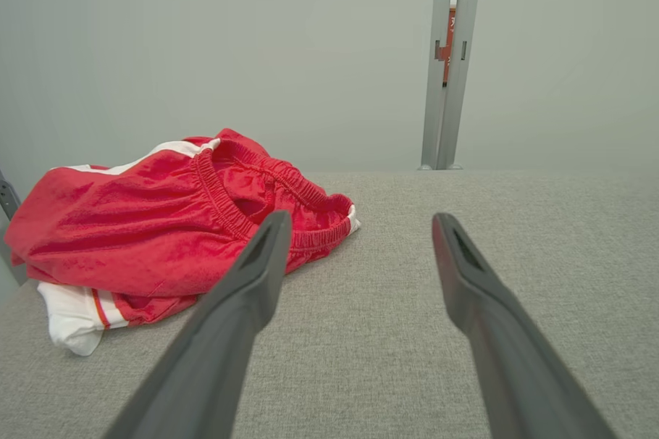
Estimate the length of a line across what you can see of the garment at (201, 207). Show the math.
Physical size ≈ 23.1 cm
Opposite edges: (32, 278), (296, 168)
Size in the image = √((296 - 32)² + (278 - 168)²) = 286 px
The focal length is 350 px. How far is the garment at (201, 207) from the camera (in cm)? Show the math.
Distance from the camera = focal length × physical size / size in the image = 350 × 23.1 / 286 = 28.3 cm
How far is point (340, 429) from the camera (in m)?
0.19
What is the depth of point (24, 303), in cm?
29.2
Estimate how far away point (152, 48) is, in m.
0.67
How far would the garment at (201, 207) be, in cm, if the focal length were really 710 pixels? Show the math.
Distance from the camera = focal length × physical size / size in the image = 710 × 23.1 / 286 = 57.3 cm
